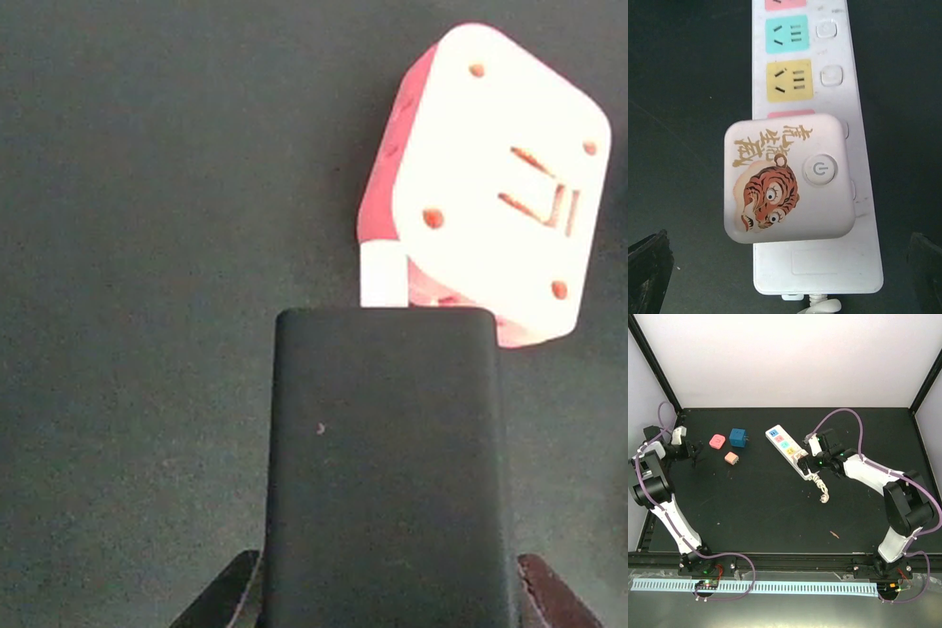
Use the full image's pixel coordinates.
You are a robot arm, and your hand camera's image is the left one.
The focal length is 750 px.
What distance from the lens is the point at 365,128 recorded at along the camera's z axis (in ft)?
0.564

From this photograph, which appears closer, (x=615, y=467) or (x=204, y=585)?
(x=204, y=585)

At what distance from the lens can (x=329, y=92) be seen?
0.556ft

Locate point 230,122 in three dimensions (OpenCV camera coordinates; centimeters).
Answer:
(-1.7, -4.0, 15.8)

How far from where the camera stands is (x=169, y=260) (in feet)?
0.482

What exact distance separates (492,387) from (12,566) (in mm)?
88

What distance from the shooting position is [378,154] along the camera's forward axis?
16.9 cm

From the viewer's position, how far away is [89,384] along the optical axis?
0.136 metres

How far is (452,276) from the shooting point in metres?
0.153

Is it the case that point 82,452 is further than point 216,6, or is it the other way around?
point 216,6

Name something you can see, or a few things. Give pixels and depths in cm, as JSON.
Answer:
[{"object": "black block", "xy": [386, 461], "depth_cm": 8.1}]

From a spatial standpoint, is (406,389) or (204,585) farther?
(204,585)

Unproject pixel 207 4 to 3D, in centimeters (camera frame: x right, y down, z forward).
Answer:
(-2.2, -6.5, 16.1)

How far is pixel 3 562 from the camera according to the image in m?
0.125

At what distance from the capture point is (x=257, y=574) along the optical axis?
0.278ft

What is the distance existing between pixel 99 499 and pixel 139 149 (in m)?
0.066

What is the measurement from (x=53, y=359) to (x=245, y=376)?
1.38 inches

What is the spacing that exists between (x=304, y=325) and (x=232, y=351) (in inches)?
2.44
